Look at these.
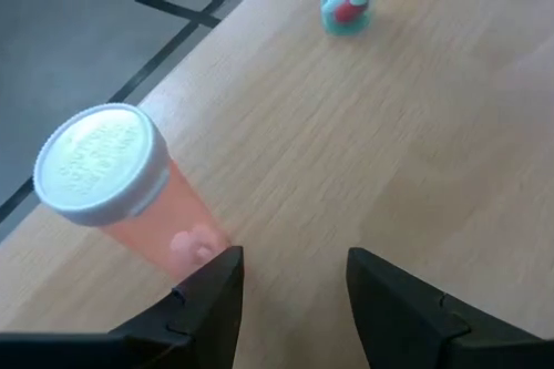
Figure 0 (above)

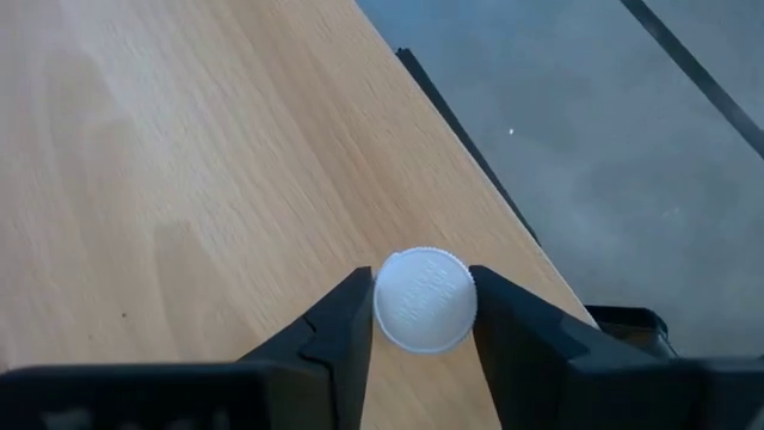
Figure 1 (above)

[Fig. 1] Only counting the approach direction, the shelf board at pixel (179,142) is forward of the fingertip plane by 0.067 m.
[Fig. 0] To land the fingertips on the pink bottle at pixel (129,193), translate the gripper 0.036 m left, 0.034 m up and 0.034 m back.
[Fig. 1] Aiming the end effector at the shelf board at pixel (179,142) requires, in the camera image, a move up.
